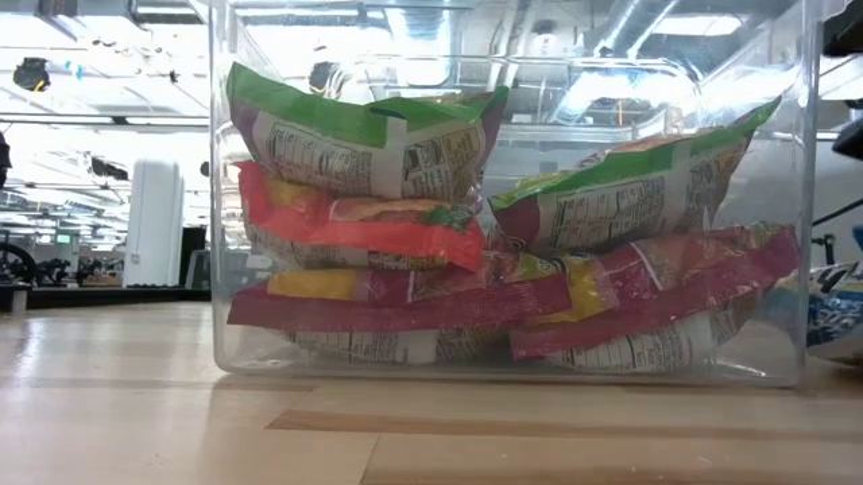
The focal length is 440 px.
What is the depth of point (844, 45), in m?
0.22
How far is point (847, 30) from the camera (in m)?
0.21
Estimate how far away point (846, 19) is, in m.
0.21
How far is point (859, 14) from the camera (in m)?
0.20
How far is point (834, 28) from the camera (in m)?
0.22
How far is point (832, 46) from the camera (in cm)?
22.2
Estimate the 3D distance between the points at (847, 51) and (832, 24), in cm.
1.9
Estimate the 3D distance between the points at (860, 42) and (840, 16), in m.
0.02
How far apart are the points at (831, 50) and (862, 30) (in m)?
0.01
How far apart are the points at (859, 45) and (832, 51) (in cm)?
1.0
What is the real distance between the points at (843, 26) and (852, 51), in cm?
2.5
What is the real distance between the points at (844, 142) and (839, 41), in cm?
7.6
